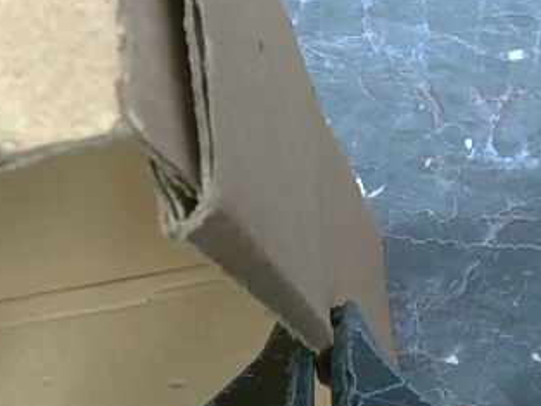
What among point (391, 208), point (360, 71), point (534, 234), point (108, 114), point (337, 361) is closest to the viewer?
point (108, 114)

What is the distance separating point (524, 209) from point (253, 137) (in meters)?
0.145

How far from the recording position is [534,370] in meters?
0.202

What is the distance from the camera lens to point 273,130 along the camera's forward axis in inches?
4.84

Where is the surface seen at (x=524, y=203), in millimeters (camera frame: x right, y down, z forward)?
(86, 0, 222)

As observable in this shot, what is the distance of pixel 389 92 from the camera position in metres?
0.254

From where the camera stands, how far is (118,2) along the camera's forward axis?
0.271 ft

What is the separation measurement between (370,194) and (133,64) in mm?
171

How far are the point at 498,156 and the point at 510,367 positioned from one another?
0.240 feet

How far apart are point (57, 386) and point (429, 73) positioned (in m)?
0.179

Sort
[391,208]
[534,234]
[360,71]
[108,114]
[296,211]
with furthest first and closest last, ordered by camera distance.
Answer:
1. [360,71]
2. [391,208]
3. [534,234]
4. [296,211]
5. [108,114]

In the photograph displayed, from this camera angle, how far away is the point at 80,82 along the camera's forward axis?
0.264 ft

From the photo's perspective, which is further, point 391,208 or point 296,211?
point 391,208

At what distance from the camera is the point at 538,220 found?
218 mm

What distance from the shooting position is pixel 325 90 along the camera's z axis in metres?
0.265

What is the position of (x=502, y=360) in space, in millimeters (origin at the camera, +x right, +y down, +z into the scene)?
(74, 50, 206)

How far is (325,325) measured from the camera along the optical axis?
0.120 meters

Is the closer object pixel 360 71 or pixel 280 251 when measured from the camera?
pixel 280 251

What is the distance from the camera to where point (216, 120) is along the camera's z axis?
9.1 centimetres

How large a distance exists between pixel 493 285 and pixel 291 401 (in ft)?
0.477

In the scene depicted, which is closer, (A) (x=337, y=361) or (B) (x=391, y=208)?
(A) (x=337, y=361)

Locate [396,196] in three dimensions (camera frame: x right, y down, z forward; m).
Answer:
(0.045, -0.002, 0.239)
